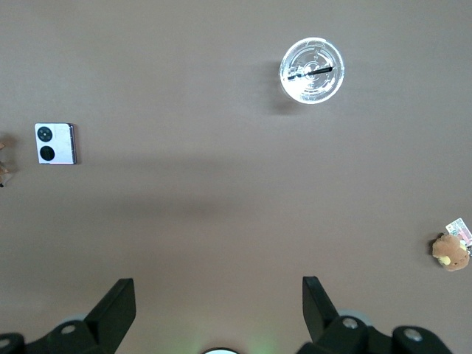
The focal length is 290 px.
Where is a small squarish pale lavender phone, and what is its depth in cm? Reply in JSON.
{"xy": [54, 136], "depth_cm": 58.8}
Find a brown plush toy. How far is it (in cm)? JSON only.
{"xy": [451, 254], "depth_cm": 58.9}
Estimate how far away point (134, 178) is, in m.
0.62
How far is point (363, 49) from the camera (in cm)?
54.9
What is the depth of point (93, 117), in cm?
59.3
